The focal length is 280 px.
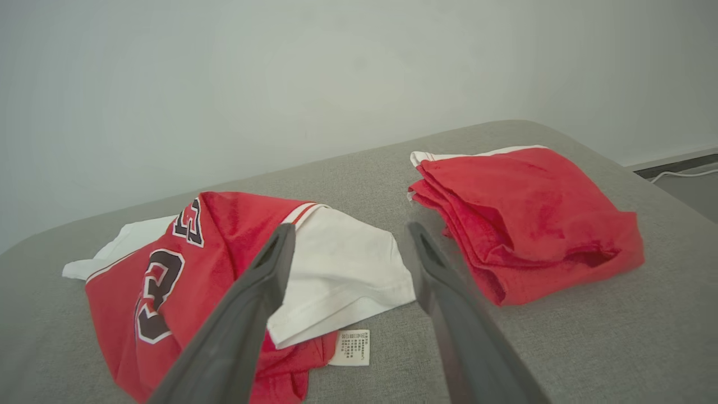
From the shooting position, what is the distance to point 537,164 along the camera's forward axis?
0.863 ft

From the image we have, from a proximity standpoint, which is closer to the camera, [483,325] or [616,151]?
[483,325]

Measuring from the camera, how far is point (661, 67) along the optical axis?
570 millimetres

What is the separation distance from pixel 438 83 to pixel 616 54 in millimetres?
389

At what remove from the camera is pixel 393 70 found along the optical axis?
1.749ft

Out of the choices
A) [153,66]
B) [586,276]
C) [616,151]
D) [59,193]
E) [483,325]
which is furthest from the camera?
[616,151]

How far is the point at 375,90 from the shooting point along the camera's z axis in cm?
55.2

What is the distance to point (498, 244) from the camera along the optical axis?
188mm

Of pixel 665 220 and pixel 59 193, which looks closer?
pixel 665 220

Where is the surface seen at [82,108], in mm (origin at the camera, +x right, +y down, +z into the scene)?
(-546, -179, 520)

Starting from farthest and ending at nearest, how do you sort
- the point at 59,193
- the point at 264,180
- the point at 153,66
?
the point at 59,193
the point at 153,66
the point at 264,180

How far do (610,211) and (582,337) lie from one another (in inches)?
3.62

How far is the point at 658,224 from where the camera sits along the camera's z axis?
9.52 inches

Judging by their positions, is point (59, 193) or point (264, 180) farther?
point (59, 193)

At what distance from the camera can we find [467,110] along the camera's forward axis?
0.590 metres

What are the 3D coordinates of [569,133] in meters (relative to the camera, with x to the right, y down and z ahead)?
(0.507, -0.157, 0.643)

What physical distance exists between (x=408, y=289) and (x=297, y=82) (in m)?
0.463

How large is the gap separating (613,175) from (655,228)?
0.094 m

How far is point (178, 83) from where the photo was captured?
0.513 m

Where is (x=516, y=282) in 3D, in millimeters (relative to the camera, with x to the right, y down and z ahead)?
(101, 53, 172)

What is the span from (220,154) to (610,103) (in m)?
0.891

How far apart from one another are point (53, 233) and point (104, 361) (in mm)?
397

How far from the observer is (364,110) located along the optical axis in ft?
1.875
